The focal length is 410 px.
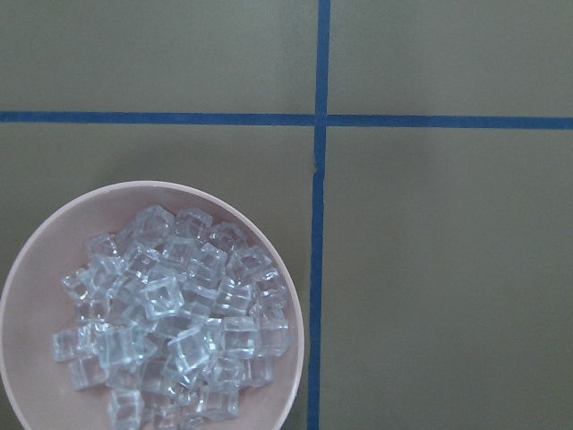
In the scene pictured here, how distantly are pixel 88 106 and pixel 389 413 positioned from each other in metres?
0.376

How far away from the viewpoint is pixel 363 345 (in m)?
0.353

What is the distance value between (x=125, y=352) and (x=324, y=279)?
166 millimetres

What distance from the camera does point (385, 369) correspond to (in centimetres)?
35.2

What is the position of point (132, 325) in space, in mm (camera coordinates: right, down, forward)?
(-116, 83, 308)

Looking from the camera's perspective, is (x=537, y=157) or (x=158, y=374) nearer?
(x=158, y=374)

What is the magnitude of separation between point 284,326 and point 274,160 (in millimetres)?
141

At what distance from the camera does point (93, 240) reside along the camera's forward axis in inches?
12.52

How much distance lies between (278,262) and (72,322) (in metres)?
0.182

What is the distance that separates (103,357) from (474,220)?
1.032ft

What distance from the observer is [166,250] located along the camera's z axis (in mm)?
310

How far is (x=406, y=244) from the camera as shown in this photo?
35.3 centimetres

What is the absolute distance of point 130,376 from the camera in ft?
1.028

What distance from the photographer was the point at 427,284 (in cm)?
35.1

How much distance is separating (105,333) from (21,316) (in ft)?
0.184

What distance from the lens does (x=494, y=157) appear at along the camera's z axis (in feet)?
1.144

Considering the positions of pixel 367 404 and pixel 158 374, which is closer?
pixel 158 374

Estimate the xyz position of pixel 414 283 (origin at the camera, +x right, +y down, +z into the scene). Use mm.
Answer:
(107, 59, 352)

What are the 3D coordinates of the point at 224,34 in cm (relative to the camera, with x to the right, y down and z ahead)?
(-5.6, -15.8, 36.4)

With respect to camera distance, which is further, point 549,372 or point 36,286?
point 549,372

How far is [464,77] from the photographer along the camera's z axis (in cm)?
35.1
